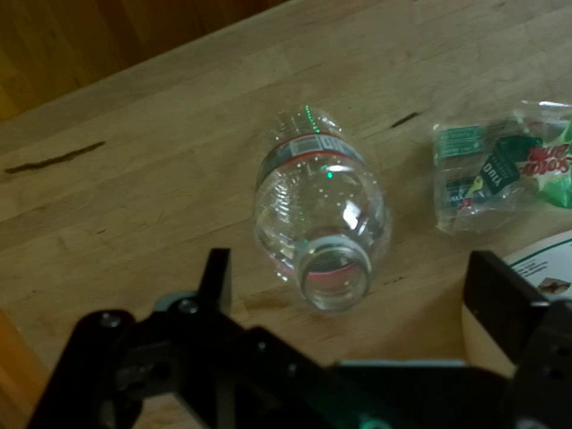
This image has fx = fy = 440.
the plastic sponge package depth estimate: 31.1cm
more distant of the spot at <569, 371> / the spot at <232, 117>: the spot at <232, 117>
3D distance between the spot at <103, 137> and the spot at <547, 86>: 32.6cm
